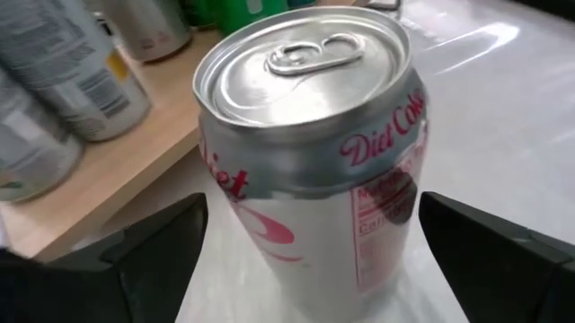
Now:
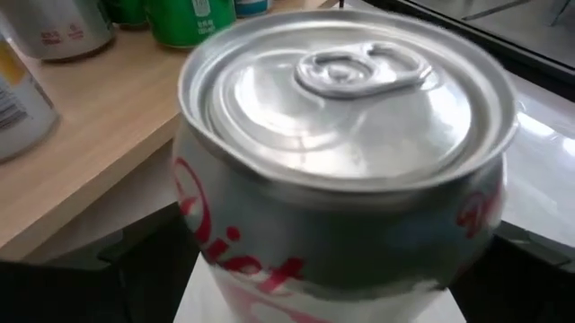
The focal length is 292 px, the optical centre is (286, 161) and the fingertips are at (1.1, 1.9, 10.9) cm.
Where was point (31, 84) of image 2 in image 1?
[132, 80]
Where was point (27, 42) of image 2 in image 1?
[132, 49]
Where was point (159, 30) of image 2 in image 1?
[222, 28]
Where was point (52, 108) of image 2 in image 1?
[146, 97]
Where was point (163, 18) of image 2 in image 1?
[224, 19]
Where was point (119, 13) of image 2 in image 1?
[195, 19]
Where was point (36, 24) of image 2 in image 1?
[137, 34]
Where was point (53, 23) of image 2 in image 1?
[147, 33]
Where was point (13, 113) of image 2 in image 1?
[122, 102]
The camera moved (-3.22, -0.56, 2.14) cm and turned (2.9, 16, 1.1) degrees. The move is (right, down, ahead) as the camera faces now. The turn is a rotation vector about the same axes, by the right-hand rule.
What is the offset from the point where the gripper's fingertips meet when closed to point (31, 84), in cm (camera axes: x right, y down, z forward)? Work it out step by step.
Same point in image 1: (132, 80)
Lens distortion: small
Corrected for the turn = (132, 80) rotated by (-2.9, -16, -1.1) degrees = (8, 84)
Shift in x = 8 − 31 = -23 px
Pixels from centre = 8 − 286 = -278 px
Depth = (focal length × move right − pixels from centre × move ahead) ÷ shift = (292 × (-3.22) − (-278) × 2.14) ÷ (-23) = (-940.24 − (-594.92)) ÷ (-23) = -345.32 ÷ (-23) = 15.0 cm
Right of the camera ≈ -13.3 cm
Down from the camera ≈ -4.0 cm
Offset = (right, down, depth) − fingertips = (-13.3, -4.0, 15.0) − (1.1, 1.9, 10.9) = (-14.4, -5.9, 4.1) cm
Between the fingers? no
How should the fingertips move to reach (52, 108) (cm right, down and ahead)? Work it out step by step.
Same point in image 1: (146, 97)
Lens distortion: small
Corrected for the turn = (146, 97) rotated by (-2.9, -16, -1.1) degrees = (28, 105)
Shift in x = 28 − 52 = -24 px
Pixels from centre = 28 − 286 = -258 px
Depth = (focal length × move right − pixels from centre × move ahead) ÷ shift = (292 × (-3.22) − (-258) × 2.14) ÷ (-24) = (-940.24 − (-552.12)) ÷ (-24) = -388.12 ÷ (-24) = 16.2 cm
Right of the camera ≈ -13.2 cm
Down from the camera ≈ -3.0 cm
Offset = (right, down, depth) − fingertips = (-13.2, -3.0, 16.2) − (1.1, 1.9, 10.9) = (-14.3, -4.9, 5.3) cm
Between the fingers? no
